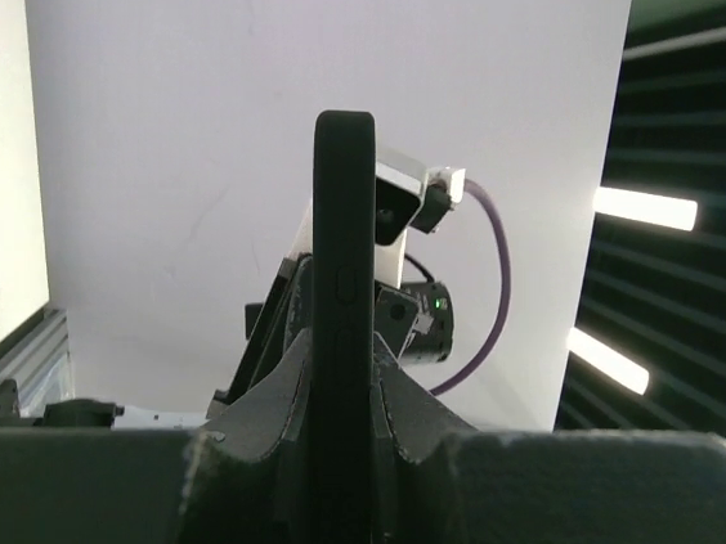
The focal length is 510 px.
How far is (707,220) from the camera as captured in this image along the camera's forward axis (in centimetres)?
185.0

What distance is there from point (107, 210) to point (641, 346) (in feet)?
7.080

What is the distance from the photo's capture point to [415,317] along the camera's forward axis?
23.4cm

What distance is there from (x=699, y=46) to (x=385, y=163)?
2.014 meters

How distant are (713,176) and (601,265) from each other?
0.688 m

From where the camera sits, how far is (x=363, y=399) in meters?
0.095

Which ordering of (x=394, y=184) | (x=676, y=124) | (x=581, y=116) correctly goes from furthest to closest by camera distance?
(x=676, y=124), (x=581, y=116), (x=394, y=184)

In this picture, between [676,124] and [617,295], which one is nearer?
[676,124]

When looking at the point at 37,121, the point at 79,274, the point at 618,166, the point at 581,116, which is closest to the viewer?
the point at 37,121

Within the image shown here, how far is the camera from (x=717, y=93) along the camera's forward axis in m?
1.681

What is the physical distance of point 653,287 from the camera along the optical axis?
2106mm

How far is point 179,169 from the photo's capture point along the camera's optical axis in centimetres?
77.0

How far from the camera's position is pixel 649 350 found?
213.3 cm

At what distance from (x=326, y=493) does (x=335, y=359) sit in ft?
0.083

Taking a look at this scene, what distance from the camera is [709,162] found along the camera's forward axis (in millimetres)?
1788

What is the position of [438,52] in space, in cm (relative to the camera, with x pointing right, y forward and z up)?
(11.8, 80.0, 34.6)

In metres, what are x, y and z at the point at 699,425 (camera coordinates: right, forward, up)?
(1.262, 1.906, -0.575)

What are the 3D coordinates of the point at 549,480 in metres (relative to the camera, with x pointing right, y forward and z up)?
(0.012, 0.032, -0.013)

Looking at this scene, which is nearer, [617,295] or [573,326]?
[573,326]

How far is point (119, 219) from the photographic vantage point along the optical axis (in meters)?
0.771

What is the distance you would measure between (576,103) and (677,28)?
1297 mm

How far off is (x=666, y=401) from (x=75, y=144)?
2.226 meters

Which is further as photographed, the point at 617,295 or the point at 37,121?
the point at 617,295
